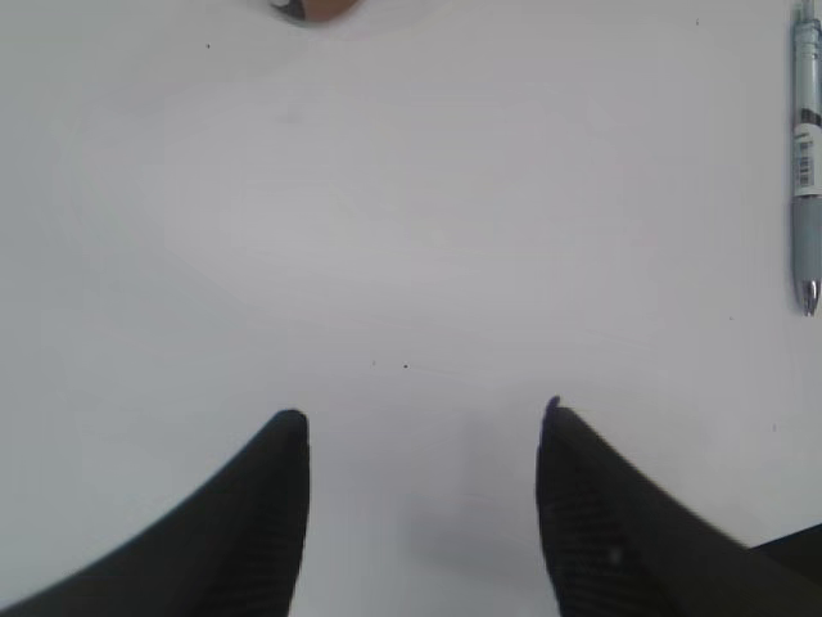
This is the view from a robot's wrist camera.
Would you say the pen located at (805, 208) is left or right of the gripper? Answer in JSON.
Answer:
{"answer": "right"}
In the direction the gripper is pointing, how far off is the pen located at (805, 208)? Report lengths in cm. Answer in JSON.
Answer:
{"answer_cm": 19.0}
